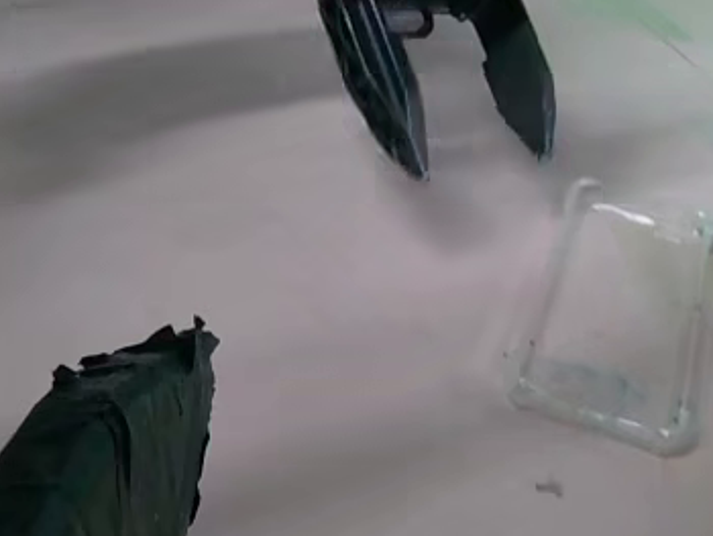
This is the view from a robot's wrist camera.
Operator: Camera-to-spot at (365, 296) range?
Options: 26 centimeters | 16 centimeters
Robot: 26 centimeters
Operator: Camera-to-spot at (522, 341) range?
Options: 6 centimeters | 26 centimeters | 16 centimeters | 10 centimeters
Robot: 26 centimeters
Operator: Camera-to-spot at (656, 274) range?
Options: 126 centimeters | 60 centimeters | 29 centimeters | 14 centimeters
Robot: 29 centimeters
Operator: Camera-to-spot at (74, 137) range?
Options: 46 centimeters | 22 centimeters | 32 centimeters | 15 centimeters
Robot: 32 centimeters
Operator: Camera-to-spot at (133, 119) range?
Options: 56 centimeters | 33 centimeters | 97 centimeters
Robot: 33 centimeters
